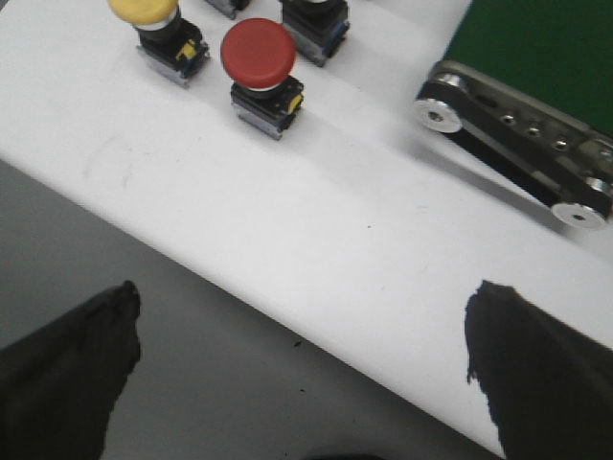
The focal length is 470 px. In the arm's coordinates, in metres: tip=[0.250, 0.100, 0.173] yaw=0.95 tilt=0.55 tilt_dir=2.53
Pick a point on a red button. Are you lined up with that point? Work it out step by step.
Red button: pixel (259, 48)
Spot straight below the gripper: (298, 321)
Error right in the image ≈ -0.026 m
Error up in the image ≈ 0.135 m
Image right, in the arm's axes = (cos(yaw), sin(yaw)) = (cos(0.95), sin(0.95)) = (0.582, 0.813)
Image up, in the arm's axes = (-sin(yaw), cos(yaw)) = (-0.813, 0.582)
Move = error right × image right + error up × image up = -0.026 × (0.582, 0.813) + 0.135 × (-0.813, 0.582) = (-0.125, 0.057) m
Target = tip + move = (0.250, 0.100) + (-0.125, 0.057) = (0.125, 0.157) m
Length of the move = √((-0.125)² + 0.057²) = 0.137 m
Lined up (within 0.02 m)? 0.137 ≥ 0.02, so no
